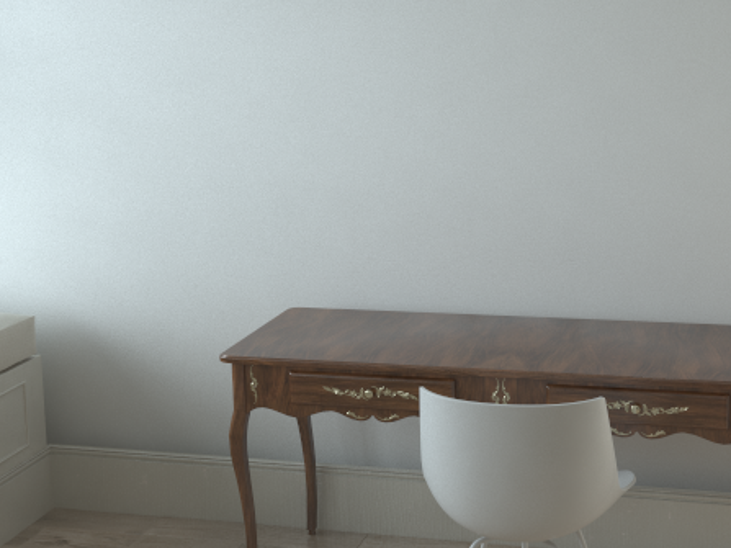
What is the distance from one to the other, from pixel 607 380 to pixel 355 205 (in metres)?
1.06

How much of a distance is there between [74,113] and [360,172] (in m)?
0.90

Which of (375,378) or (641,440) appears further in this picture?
(641,440)

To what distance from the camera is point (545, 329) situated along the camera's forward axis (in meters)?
3.81

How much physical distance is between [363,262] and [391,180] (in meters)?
0.25

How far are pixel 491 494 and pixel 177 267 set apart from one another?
1.58 meters

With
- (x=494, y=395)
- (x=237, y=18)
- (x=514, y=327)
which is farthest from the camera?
(x=237, y=18)

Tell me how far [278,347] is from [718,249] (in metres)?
1.20

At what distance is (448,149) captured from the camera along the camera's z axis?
402 cm

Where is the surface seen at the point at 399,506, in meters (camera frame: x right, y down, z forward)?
(0.10, 0.66, 4.18)

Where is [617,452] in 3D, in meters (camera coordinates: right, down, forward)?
(0.70, 0.49, 4.06)

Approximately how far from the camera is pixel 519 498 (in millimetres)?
3067

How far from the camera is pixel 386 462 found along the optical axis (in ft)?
14.0

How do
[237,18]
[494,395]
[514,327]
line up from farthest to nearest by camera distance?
[237,18], [514,327], [494,395]

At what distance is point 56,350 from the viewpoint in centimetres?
452

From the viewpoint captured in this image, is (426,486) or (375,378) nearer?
(375,378)

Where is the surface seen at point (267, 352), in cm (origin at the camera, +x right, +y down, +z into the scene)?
(-25, 20, 366)

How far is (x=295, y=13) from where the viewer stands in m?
4.07

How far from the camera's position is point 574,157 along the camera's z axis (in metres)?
3.93

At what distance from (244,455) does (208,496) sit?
697mm

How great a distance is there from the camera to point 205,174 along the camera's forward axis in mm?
4249

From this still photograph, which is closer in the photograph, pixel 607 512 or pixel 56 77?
pixel 607 512

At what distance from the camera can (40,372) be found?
14.5 feet
